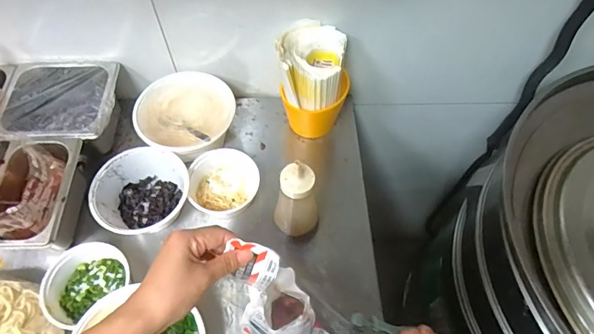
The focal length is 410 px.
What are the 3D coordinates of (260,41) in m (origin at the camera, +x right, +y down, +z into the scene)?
(-0.074, -0.255, 0.821)

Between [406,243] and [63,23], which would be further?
[406,243]

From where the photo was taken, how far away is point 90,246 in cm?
60.6

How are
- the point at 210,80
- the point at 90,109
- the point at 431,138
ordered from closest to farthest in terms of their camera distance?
the point at 90,109, the point at 210,80, the point at 431,138

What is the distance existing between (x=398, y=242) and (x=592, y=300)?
36.45 inches

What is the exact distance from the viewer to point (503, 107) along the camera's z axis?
886 millimetres

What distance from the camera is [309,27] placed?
655 millimetres

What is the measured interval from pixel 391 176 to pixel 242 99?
498 mm

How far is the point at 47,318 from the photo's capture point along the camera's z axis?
0.553 metres

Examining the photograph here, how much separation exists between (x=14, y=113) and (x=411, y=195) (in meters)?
0.942

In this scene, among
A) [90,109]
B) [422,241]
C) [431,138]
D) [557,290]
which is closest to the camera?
[557,290]

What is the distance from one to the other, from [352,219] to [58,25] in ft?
2.194

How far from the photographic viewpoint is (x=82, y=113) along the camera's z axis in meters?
0.649

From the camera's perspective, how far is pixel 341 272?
62.4 cm

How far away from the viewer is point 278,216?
57.9cm

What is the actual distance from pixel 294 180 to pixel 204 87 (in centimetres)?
32.3

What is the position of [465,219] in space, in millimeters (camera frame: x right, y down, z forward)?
(325, 100, 780)

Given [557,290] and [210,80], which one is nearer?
[557,290]

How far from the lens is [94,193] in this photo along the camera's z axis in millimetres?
618

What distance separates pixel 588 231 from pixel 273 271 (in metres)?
0.457

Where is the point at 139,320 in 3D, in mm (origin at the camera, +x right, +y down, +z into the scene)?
(-131, 128, 338)

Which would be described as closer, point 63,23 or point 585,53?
point 585,53

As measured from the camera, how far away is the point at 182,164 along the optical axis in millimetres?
661
